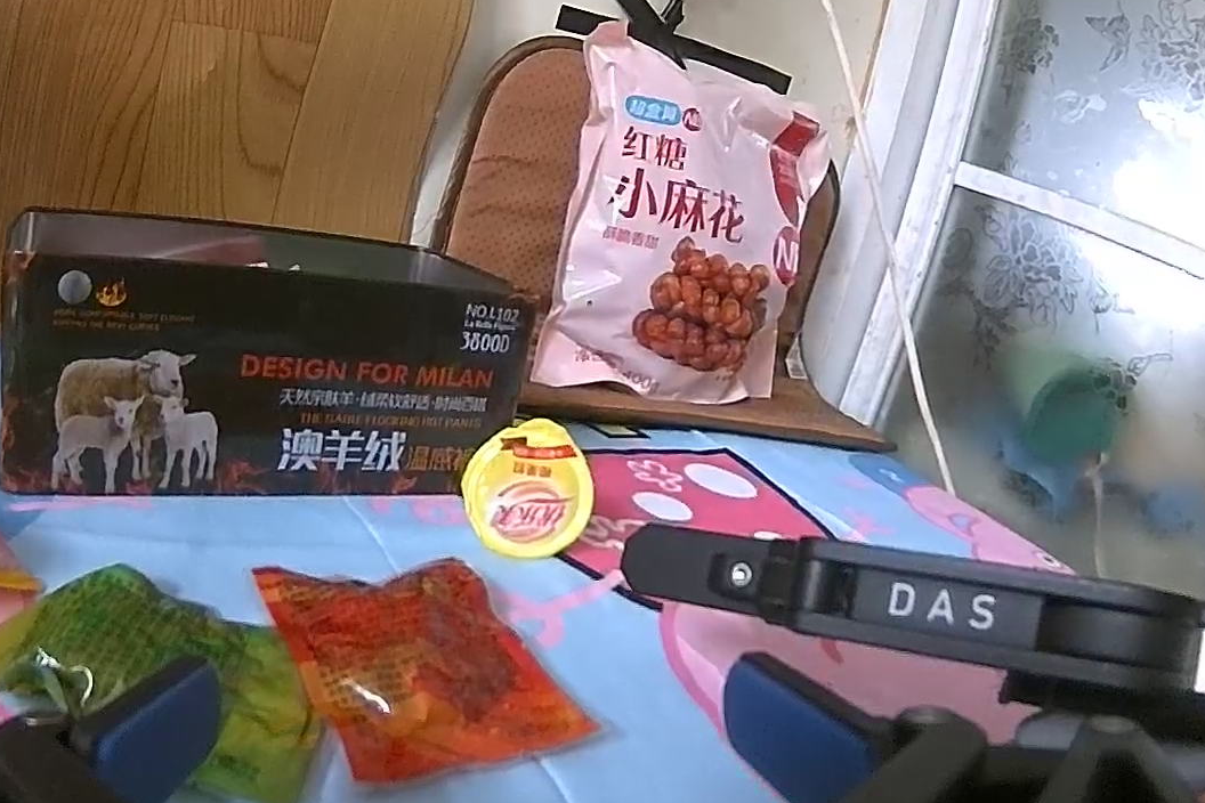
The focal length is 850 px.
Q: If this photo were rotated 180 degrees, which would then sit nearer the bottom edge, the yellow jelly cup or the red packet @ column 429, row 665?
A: The yellow jelly cup.
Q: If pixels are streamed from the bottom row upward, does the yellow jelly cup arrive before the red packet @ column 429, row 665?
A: No.
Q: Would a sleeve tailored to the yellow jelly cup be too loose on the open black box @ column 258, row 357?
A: No.
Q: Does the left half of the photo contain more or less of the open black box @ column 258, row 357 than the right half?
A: More.
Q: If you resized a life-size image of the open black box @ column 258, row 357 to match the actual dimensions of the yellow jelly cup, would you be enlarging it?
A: No.
